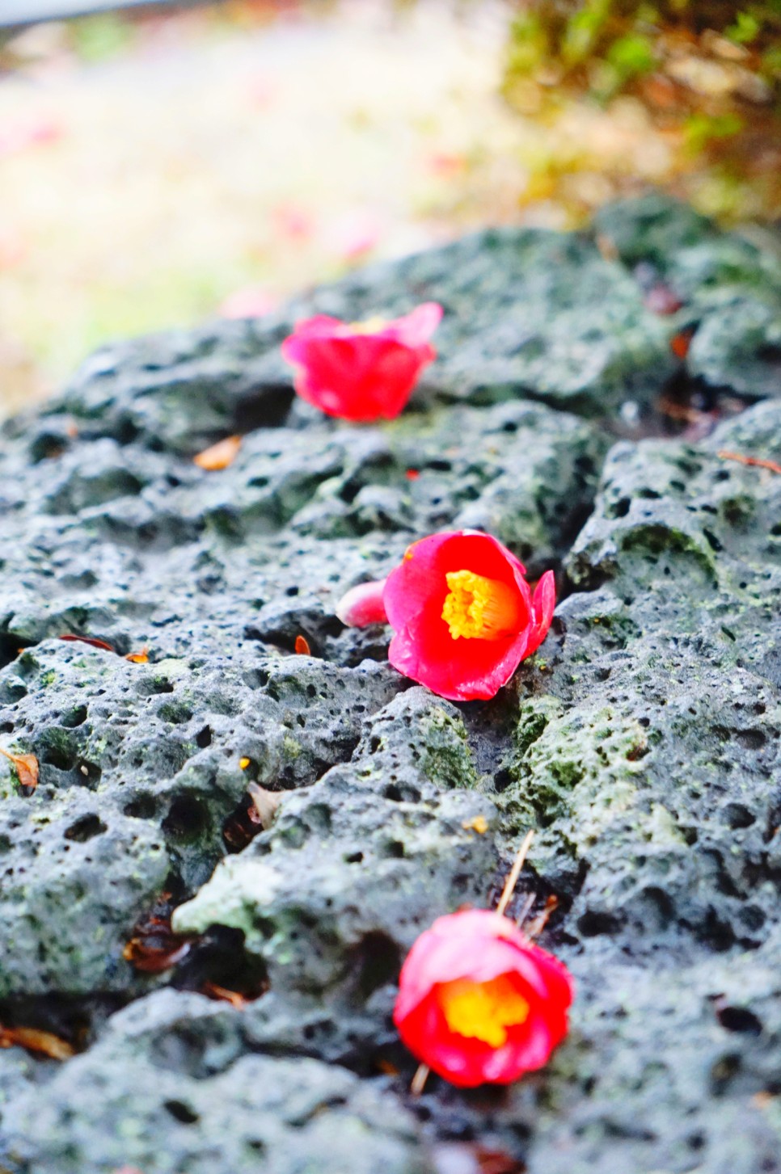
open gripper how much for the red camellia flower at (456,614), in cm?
5.1 cm

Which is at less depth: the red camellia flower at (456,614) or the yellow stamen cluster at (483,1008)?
The yellow stamen cluster

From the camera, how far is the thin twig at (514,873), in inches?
15.3 in

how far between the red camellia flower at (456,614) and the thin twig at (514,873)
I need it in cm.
8.1 cm

